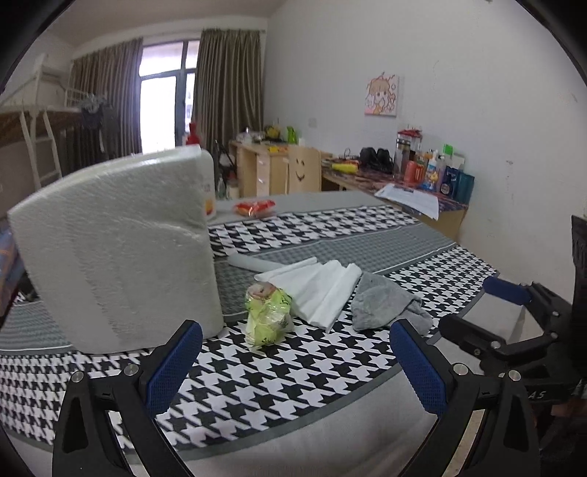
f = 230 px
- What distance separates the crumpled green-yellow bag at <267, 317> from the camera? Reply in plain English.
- About 7.4 in.
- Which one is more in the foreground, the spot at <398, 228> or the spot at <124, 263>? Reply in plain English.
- The spot at <124, 263> is closest.
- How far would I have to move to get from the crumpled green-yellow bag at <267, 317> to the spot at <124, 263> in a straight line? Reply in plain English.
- The distance is about 4.9 in.
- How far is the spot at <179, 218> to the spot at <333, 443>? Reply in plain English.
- It comes to 7.5 in.
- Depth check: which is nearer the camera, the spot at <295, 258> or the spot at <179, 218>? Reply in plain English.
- The nearer one is the spot at <179, 218>.
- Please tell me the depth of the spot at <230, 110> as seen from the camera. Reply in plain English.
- Maybe 112.7 in.
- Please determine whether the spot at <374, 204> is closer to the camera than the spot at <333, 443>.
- Nope.
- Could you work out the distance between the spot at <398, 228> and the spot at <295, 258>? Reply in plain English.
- 10.6 in
